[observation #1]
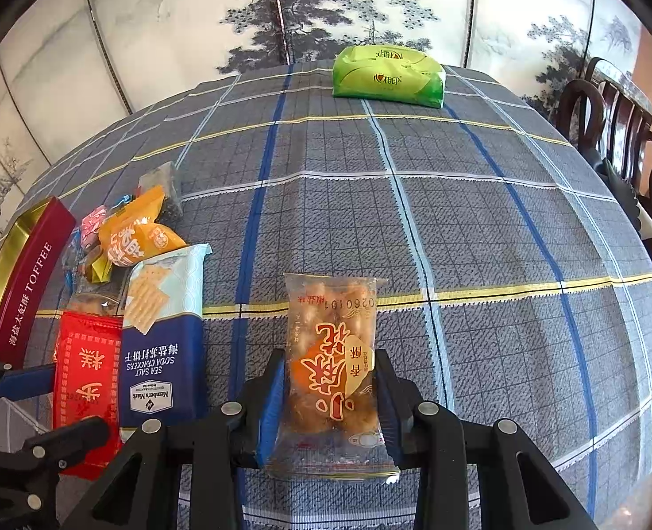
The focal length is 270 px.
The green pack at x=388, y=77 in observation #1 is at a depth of 0.253 m.
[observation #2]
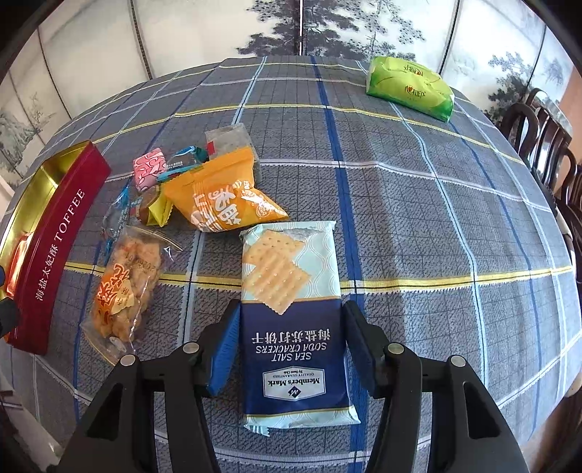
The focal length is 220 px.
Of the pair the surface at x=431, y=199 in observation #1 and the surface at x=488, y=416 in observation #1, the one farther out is the surface at x=431, y=199 in observation #1.
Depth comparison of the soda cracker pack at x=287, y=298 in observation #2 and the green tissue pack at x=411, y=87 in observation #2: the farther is the green tissue pack.
